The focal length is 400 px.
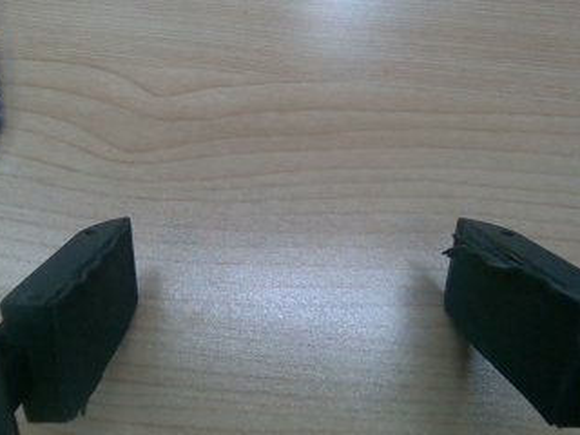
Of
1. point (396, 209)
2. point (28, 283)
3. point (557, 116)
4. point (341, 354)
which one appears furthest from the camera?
point (557, 116)

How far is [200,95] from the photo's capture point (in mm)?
135

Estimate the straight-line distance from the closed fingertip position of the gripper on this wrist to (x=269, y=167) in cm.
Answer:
2.5

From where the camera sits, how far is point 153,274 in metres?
0.104

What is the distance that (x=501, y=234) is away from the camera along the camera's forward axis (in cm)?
8.3

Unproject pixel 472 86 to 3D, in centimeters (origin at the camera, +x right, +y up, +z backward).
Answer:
(6.4, 4.7, -14.5)

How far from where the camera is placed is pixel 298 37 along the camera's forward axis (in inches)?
5.98

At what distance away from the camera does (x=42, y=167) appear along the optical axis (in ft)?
0.383

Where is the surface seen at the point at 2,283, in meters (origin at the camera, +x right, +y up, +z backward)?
(-0.077, -0.018, -0.099)

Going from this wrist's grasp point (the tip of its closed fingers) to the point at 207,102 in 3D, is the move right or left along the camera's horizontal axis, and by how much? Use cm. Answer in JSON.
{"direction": "left", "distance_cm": 2.8}

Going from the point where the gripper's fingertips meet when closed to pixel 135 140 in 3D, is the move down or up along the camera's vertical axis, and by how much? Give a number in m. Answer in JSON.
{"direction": "up", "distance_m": 0.031}

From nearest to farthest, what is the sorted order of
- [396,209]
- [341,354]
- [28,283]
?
1. [28,283]
2. [341,354]
3. [396,209]

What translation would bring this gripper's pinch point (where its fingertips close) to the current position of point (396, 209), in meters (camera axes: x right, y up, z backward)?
(0.032, 0.009, -0.007)

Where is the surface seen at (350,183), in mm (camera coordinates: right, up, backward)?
(18, 10, -123)

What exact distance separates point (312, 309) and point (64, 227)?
2.91 inches

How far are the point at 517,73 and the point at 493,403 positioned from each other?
0.379ft

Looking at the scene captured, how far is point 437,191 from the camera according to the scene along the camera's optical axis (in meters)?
0.124

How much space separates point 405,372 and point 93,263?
76 mm

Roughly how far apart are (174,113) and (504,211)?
0.108 metres

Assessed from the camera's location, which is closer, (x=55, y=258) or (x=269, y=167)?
(x=55, y=258)

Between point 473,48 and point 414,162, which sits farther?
point 473,48

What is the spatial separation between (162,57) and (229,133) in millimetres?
45

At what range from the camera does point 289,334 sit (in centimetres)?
10.0

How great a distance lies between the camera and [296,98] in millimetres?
137

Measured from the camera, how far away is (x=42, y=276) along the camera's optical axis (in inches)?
2.46
